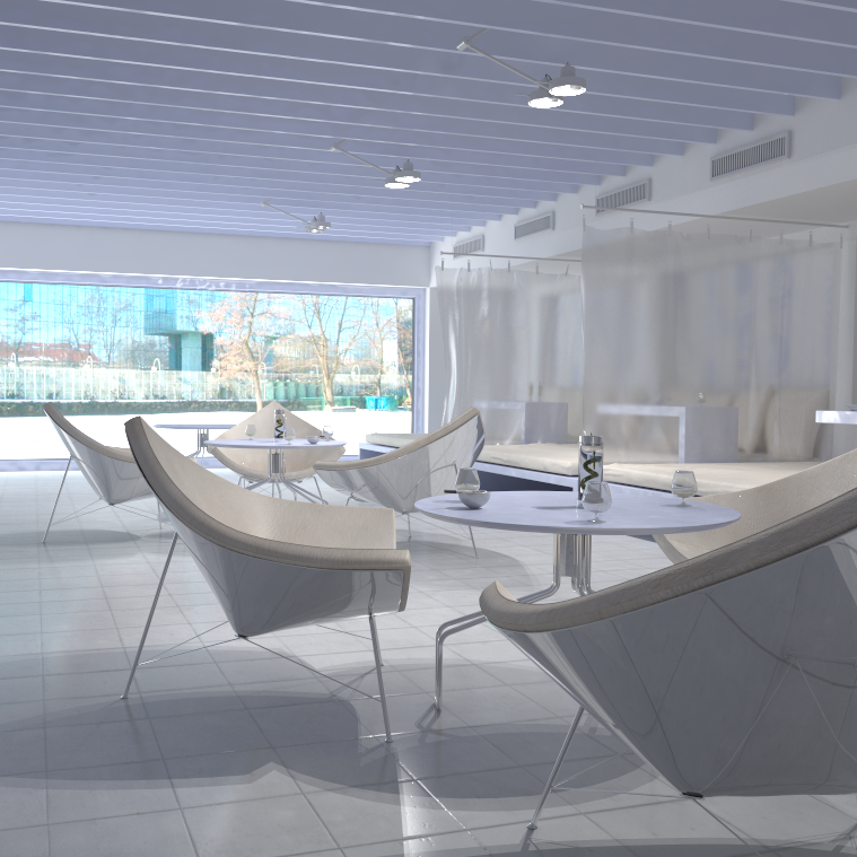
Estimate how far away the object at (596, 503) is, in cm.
230.4
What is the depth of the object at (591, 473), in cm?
259.6
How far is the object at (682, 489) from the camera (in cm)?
265.3
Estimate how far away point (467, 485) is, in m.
2.67
